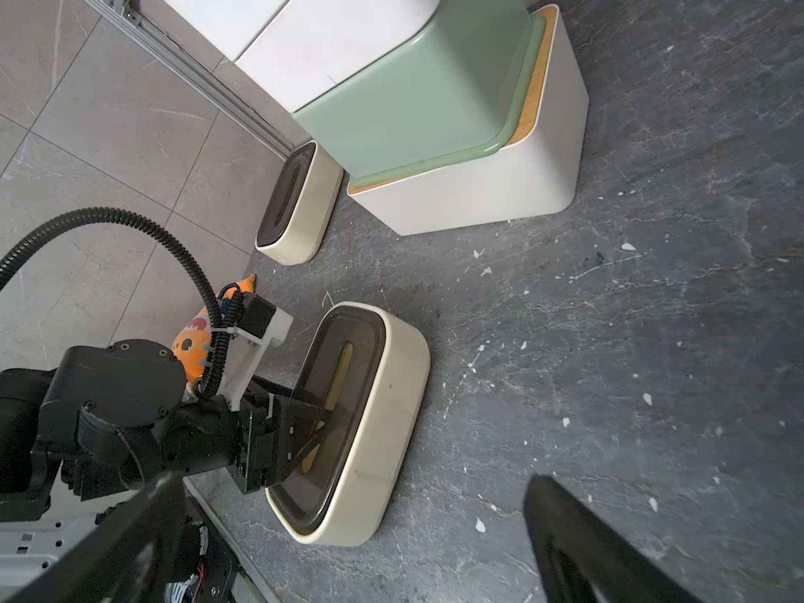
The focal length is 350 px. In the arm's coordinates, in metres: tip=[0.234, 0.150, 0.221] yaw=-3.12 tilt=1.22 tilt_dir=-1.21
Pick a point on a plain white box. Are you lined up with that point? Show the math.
Plain white box: at (344, 20)
Going straight down, the gripper lands at: (590, 533)
Gap right in the image ≈ 0.008 m (measured in the arm's xy plane; from this camera angle, the point appears left of the landing spot)
Gap up in the image ≈ 0.233 m
Image right, in the arm's axes = (cos(yaw), sin(yaw)) = (cos(-3.12), sin(-3.12)) = (-1.000, -0.022)
Image up, in the arm's axes = (-sin(yaw), cos(yaw)) = (0.022, -1.000)
Move = gap right · image right + gap up · image up = 0.008 · (-1.000, -0.022) + 0.233 · (0.022, -1.000) = (-0.003, -0.233) m
Target = tip + move = (0.234, 0.150) + (-0.003, -0.233) = (0.231, -0.083) m
Distance to move = √((-0.003)² + (-0.233)²) = 0.233 m
Lined up (within 0.02 m)? 0.233 ≥ 0.02, so no
